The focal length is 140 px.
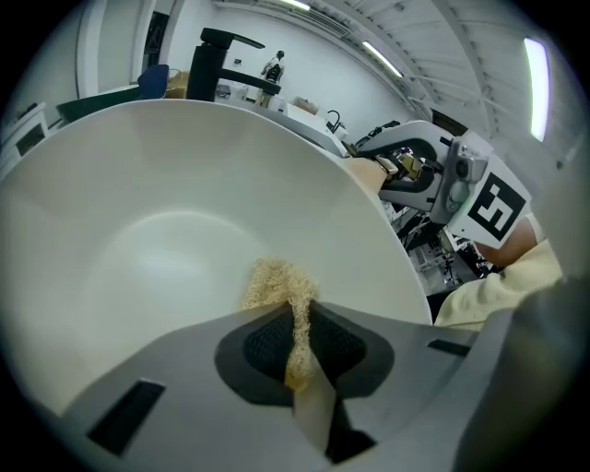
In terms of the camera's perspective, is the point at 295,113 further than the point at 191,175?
Yes

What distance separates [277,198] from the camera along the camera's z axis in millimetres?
130

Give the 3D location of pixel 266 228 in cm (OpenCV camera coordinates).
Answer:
(-3.2, -0.5, 13.7)

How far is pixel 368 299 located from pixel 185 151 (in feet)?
0.674

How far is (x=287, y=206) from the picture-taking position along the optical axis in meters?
0.131

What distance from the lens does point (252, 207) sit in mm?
134

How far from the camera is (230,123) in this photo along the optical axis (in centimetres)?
10.3

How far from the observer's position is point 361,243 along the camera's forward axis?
0.105 m

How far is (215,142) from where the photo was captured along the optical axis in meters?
0.107

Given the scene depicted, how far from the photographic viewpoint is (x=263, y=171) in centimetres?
12.4

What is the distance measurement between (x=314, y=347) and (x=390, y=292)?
0.237 feet

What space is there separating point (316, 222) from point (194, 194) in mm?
126

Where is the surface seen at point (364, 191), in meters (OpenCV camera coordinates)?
(0.056, -0.036, 0.109)

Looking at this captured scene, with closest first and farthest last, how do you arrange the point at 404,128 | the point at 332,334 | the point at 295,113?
the point at 332,334 → the point at 404,128 → the point at 295,113

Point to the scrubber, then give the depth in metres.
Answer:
(277, 283), 0.116 metres

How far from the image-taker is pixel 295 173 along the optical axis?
0.122 meters

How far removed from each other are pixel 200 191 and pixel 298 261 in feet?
0.397

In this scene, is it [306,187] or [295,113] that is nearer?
[306,187]
